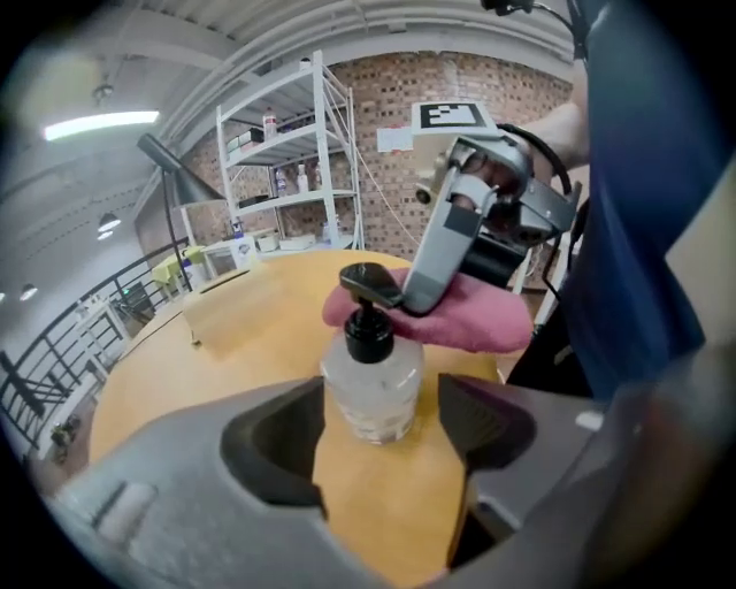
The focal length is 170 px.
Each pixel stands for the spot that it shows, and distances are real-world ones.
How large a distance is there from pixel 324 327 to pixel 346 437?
0.190 m

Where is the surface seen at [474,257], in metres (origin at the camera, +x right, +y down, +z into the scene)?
(0.094, -0.033, 0.150)

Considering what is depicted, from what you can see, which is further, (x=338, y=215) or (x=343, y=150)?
(x=338, y=215)

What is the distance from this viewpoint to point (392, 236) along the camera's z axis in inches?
62.78

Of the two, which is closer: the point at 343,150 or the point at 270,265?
the point at 270,265

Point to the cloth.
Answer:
(467, 320)

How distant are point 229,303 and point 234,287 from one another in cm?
3.6

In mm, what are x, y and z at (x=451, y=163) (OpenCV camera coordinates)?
(54, -90, 100)

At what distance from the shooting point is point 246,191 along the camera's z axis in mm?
1602

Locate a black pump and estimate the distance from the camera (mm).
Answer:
(369, 322), 87 mm

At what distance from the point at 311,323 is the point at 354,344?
0.258 m

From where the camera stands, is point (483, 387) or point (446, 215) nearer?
point (483, 387)

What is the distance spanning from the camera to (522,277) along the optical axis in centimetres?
138.8

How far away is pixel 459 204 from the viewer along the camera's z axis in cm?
10.2

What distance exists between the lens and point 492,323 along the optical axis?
8.9 centimetres

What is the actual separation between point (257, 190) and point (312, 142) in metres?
1.082

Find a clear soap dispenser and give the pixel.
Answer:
[372,391]

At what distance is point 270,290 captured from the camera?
37.7cm

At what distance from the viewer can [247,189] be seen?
1.584 metres

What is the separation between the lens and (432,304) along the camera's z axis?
107 mm
